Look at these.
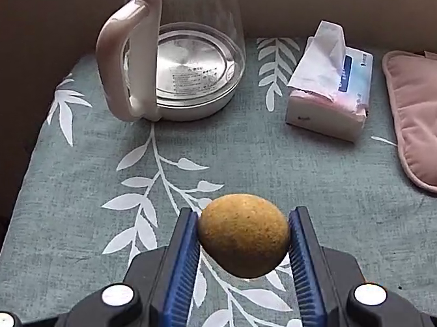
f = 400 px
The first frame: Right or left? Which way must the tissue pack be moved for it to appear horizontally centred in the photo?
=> left
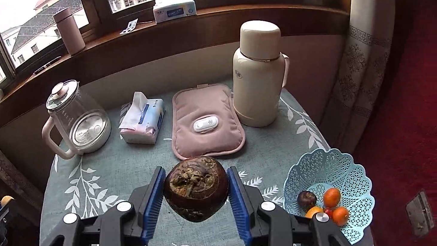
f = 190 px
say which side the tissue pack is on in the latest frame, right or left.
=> left
